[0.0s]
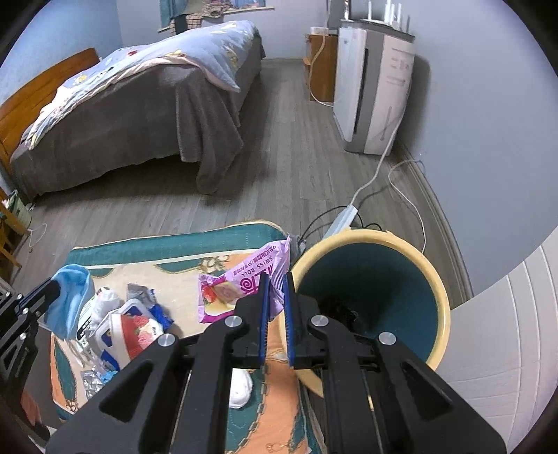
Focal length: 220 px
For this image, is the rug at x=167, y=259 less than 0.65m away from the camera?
yes
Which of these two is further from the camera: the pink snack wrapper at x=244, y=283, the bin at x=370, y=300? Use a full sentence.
Of the pink snack wrapper at x=244, y=283 and the bin at x=370, y=300, the one farther from the camera is the bin.
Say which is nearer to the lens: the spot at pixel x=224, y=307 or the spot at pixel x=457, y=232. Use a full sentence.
For the spot at pixel x=224, y=307 versus the spot at pixel x=457, y=232, closer to the camera is the spot at pixel x=224, y=307.
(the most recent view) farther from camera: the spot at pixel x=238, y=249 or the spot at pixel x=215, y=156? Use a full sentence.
Of the spot at pixel x=238, y=249 and the spot at pixel x=215, y=156, the one sitting further away is the spot at pixel x=215, y=156.
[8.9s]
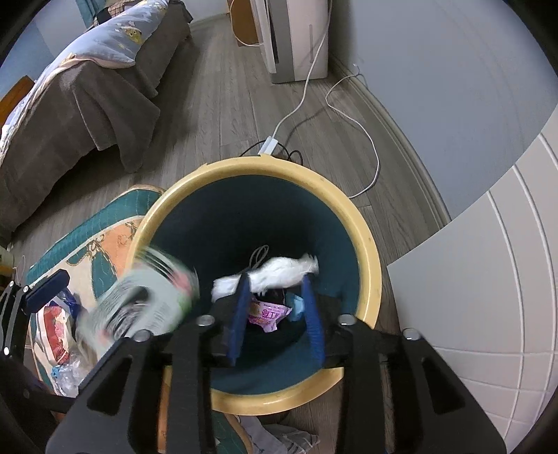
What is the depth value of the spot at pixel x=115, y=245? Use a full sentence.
In camera coordinates, the spot at pixel x=115, y=245 has a depth of 0.24m.
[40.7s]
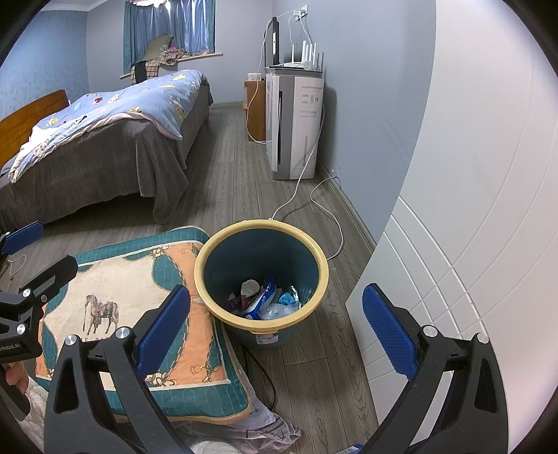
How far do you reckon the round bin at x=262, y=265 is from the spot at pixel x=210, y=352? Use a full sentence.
distance from the round bin at x=262, y=265 to the spot at pixel x=210, y=352 is roughly 0.29m
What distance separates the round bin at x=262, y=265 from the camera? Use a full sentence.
From the viewpoint of this photo, the round bin at x=262, y=265 is 0.56m away.
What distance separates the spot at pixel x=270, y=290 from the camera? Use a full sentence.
From the lens, the spot at pixel x=270, y=290 is about 0.52m away.
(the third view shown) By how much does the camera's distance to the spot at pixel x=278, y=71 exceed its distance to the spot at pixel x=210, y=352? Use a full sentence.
Taking the spot at pixel x=210, y=352 as the reference, the spot at pixel x=278, y=71 is farther away by 0.47m.
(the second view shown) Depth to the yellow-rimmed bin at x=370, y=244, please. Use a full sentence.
The estimated depth of the yellow-rimmed bin at x=370, y=244 from the camera is 0.18m.
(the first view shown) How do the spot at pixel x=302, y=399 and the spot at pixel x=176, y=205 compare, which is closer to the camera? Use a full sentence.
Of the spot at pixel x=302, y=399 and the spot at pixel x=176, y=205, nearest the camera position is the spot at pixel x=302, y=399.
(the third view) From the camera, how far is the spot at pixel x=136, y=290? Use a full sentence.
The spot at pixel x=136, y=290 appears at a camera distance of 0.38m.
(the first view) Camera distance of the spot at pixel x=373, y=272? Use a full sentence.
From where the picture was taken, the spot at pixel x=373, y=272 is about 0.35m away.
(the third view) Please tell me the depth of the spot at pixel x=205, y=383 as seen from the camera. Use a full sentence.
Relative to the camera, the spot at pixel x=205, y=383 sits at a depth of 0.26m.
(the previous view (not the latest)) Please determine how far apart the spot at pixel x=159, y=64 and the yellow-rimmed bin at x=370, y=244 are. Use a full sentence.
distance from the spot at pixel x=159, y=64 to the yellow-rimmed bin at x=370, y=244 is roughly 1.19m
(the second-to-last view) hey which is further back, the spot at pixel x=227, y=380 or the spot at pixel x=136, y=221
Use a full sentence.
For the spot at pixel x=227, y=380 versus the spot at pixel x=136, y=221, the deeper object is the spot at pixel x=136, y=221.
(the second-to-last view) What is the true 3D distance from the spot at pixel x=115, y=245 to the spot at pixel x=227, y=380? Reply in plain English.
Straight-line distance, the spot at pixel x=115, y=245 to the spot at pixel x=227, y=380: 0.23m.
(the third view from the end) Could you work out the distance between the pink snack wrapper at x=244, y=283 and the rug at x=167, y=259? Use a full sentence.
The real-world distance between the pink snack wrapper at x=244, y=283 and the rug at x=167, y=259 is approximately 0.24m.
